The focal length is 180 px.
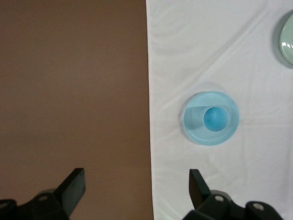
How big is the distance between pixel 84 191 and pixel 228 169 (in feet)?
1.969

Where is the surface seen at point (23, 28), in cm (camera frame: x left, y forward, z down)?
(39.9, 56.3, -26.8)

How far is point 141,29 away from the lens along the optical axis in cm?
55.6

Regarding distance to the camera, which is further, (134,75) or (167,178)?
(167,178)

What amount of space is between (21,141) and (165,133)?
511 mm

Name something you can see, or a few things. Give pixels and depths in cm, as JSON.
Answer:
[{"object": "cup", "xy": [216, 118], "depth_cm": 58.3}]

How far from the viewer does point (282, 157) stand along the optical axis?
2.022ft

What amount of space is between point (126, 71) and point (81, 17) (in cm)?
22.1

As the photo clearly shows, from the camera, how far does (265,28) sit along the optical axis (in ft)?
1.800

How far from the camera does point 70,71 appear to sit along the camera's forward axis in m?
0.582

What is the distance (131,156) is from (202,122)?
10.62 inches

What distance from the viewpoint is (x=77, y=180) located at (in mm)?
137

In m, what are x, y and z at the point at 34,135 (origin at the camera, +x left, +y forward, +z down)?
(0.401, 0.619, 0.082)

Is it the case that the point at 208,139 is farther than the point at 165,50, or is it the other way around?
the point at 208,139

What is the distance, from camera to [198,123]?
1.948 ft

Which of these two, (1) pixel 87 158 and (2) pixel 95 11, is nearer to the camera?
(2) pixel 95 11

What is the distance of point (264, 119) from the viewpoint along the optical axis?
1.957 feet

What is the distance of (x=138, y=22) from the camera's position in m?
0.553
